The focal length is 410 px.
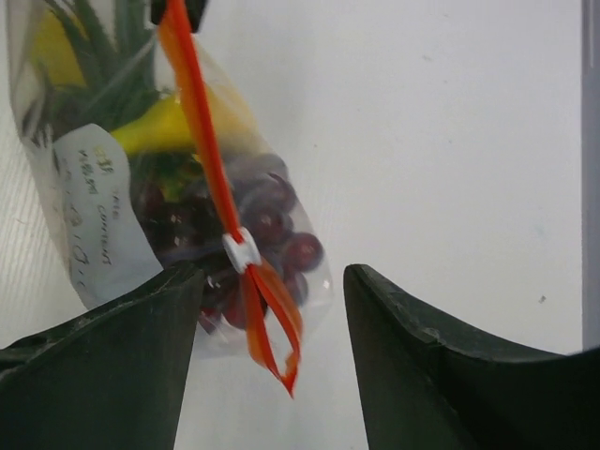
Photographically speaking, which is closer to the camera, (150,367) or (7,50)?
(150,367)

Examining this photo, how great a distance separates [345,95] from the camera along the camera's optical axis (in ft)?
1.445

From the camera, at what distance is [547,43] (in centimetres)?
58.2

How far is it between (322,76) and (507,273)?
0.317m

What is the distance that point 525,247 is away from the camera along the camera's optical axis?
510 millimetres

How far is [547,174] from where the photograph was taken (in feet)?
1.781

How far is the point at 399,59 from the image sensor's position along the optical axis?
0.476 metres

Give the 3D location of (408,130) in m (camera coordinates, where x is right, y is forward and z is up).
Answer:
(0.122, 0.467, 0.107)

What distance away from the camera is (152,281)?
11.6cm

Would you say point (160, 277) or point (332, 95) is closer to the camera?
point (160, 277)

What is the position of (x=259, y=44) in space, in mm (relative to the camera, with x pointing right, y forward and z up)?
(-42, 409, 184)

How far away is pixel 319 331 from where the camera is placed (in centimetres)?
39.2

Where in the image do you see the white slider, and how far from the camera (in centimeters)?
(240, 251), 15.5 centimeters

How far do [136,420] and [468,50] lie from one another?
56.7cm

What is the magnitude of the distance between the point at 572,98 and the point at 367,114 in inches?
13.45

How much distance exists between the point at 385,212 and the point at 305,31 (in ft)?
0.697

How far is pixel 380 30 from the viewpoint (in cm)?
47.1
